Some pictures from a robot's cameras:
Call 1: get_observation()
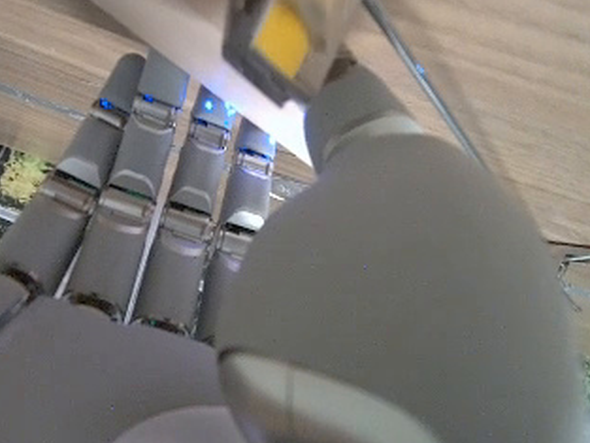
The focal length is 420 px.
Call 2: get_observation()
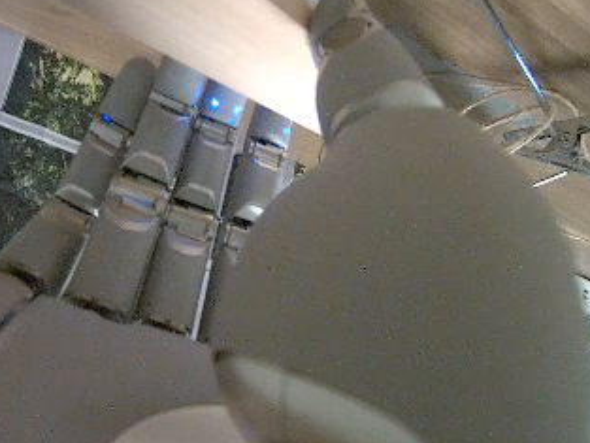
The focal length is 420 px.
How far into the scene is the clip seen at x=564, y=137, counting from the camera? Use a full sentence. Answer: Measured from the camera, the clip seen at x=564, y=137 is 13.7 inches away.
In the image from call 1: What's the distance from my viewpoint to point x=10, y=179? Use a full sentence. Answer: In camera coordinates, point x=10, y=179 has a depth of 19.1 inches.
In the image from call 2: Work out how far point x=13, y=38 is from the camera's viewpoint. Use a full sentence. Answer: The distance between the lens and point x=13, y=38 is 14.5 inches.
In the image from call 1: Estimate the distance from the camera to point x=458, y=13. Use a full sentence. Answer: The distance from the camera to point x=458, y=13 comes out to 4.6 inches.
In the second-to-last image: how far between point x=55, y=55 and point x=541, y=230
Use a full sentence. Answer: Point x=55, y=55 and point x=541, y=230 are 10.4 inches apart.
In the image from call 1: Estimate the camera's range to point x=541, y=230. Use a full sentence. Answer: From where the picture was taken, point x=541, y=230 is about 9.7 inches away.
